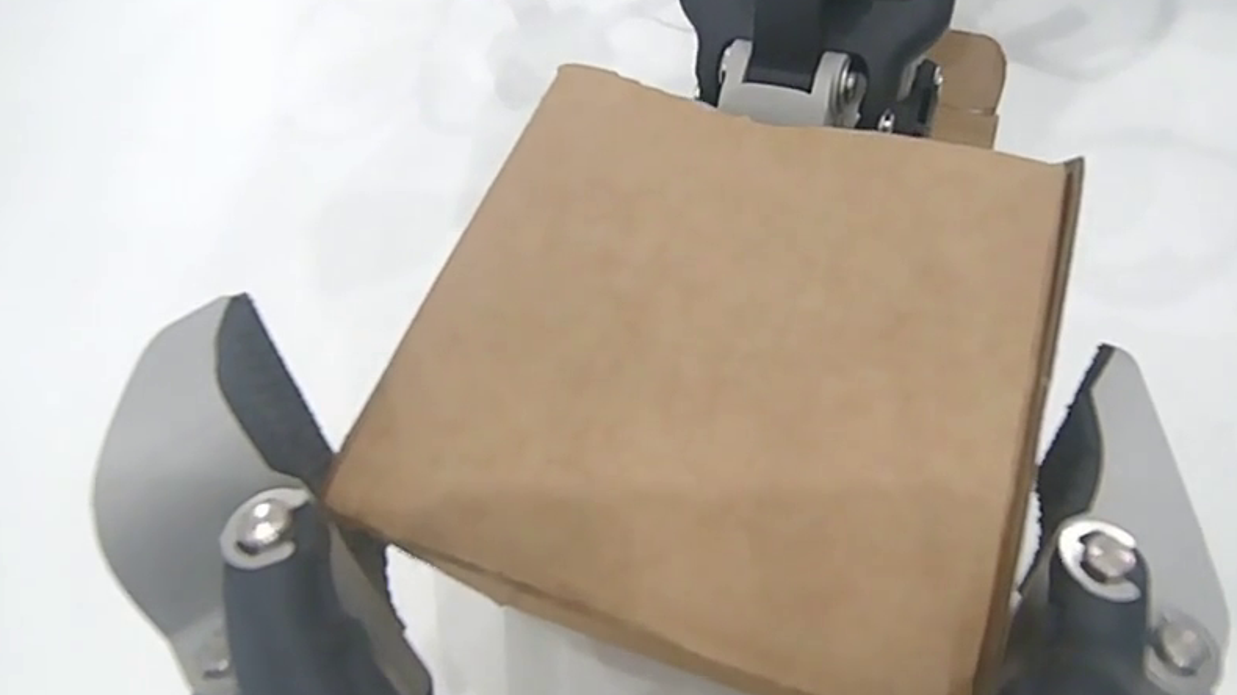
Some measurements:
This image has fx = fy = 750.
How wide should I open the fingers to get around the carton @ [719, 399]?
3.2 inches

